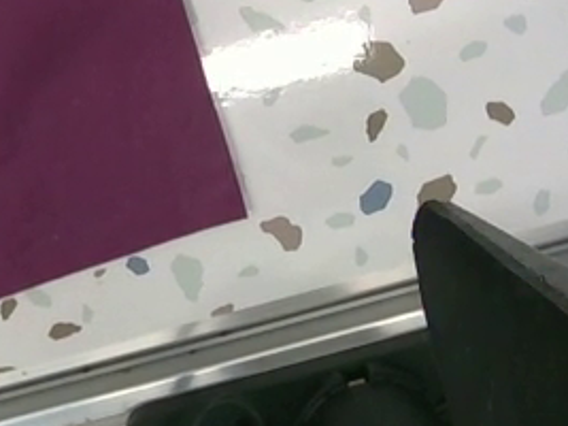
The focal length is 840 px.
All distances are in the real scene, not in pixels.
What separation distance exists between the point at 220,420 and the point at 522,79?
19.1cm

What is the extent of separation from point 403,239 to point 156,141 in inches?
4.52

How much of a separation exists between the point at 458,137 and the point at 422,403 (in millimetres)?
117

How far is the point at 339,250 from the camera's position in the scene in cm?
36.2

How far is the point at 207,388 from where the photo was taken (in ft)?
1.22

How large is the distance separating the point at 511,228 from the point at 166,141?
0.511 feet

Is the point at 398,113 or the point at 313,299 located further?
the point at 313,299

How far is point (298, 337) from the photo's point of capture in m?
0.37

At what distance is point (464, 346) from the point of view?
0.13 metres

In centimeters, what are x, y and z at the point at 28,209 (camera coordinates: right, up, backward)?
(-10.1, 0.1, -32.5)

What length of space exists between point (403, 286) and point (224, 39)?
13.5 centimetres

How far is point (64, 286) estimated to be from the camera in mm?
342

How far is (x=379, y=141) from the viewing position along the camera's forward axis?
0.35m

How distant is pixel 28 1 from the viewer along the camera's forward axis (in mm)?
296

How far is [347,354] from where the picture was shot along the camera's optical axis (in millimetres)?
377

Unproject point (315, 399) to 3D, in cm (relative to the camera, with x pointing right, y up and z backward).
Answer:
(1.3, -7.8, -36.9)

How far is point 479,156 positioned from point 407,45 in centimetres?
5.9

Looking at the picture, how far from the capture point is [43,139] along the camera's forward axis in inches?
12.43

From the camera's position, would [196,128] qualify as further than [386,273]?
No

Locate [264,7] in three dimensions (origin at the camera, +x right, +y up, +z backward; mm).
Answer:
(-7, 79, -318)

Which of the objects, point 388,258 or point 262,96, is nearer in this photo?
point 262,96
